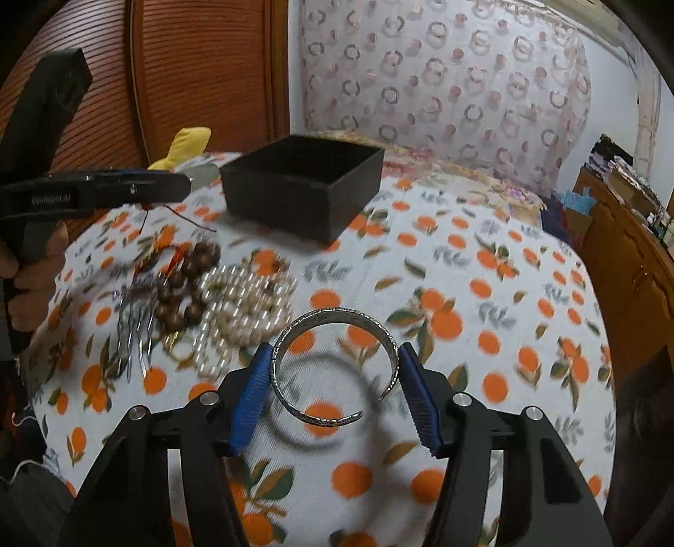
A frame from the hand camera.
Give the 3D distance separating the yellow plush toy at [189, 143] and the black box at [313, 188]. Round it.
56 centimetres
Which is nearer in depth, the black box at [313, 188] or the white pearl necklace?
the white pearl necklace
